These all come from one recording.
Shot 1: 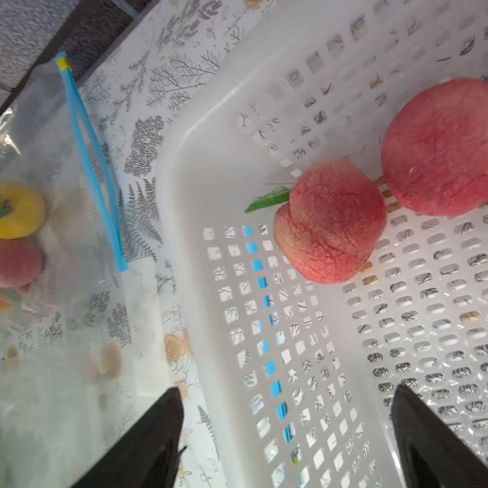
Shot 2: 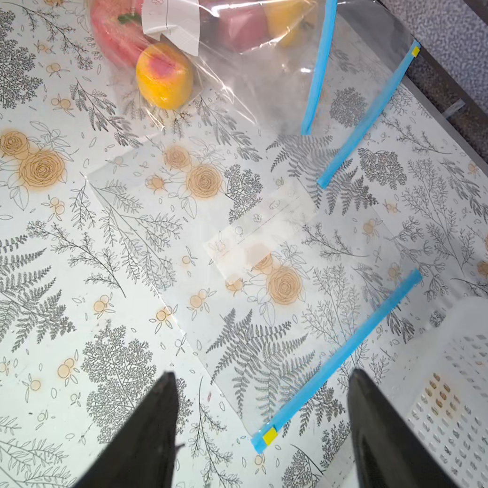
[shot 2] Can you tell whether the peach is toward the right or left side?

left

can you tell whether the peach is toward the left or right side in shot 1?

right

